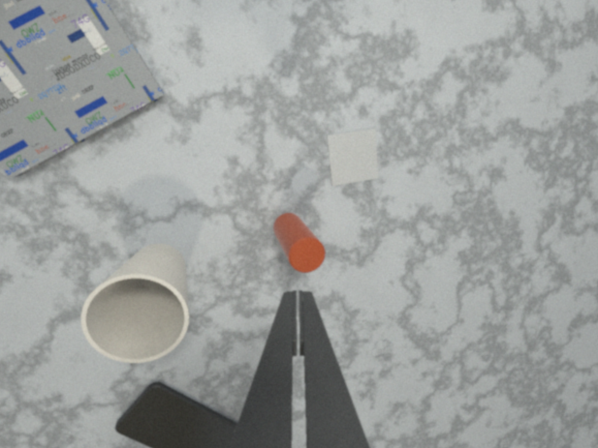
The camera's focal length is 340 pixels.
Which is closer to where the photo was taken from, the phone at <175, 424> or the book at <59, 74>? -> The book
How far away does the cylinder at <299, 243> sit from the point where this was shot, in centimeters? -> 27.7 centimeters
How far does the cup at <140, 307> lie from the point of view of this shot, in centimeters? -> 31.5 centimeters
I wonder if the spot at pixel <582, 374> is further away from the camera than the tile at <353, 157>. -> Yes
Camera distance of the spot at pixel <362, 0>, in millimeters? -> 320 millimeters
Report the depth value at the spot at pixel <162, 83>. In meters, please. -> 0.303 meters
